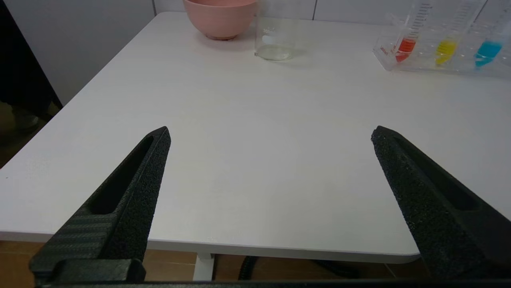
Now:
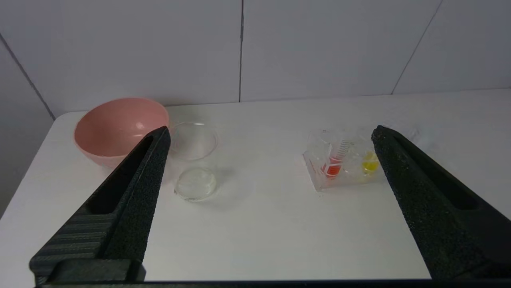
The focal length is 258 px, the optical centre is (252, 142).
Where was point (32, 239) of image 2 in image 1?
[140, 64]
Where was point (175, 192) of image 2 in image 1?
[256, 54]
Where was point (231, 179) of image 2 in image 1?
[304, 55]
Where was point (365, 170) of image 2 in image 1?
[439, 61]
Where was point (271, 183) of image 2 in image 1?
[342, 62]
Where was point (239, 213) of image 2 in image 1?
[311, 73]
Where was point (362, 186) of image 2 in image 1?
[434, 74]
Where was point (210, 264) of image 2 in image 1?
[285, 95]
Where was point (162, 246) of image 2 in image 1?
[242, 80]
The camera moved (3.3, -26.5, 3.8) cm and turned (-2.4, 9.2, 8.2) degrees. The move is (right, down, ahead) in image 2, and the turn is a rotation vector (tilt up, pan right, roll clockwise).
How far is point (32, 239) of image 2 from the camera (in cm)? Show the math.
In image 1: (140, 64)
Lens distortion: small
Corrected for the turn = (140, 64) rotated by (2.4, -9.2, -8.2) degrees = (72, 66)
Disparity in y = 66 − 239 = -173 px
Pixels from centre = 66 − 142 = -76 px
Depth = (focal length × move down − pixels from centre × move ahead) / disparity = (258 × (-26.5) − (-76) × 3.8) / (-173) = (-6837 − (-288.8)) / (-173) = -6548.2 / (-173) = 37.9 cm
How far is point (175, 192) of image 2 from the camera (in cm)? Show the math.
In image 1: (256, 54)
Lens distortion: small
Corrected for the turn = (256, 54) rotated by (2.4, -9.2, -8.2) degrees = (200, 44)
Disparity in y = 44 − 192 = -148 px
Pixels from centre = 44 − 142 = -98 px
Depth = (focal length × move down − pixels from centre × move ahead) / disparity = (258 × (-26.5) − (-98) × 3.8) / (-148) = (-6837 − (-372.4)) / (-148) = -6464.6 / (-148) = 43.7 cm
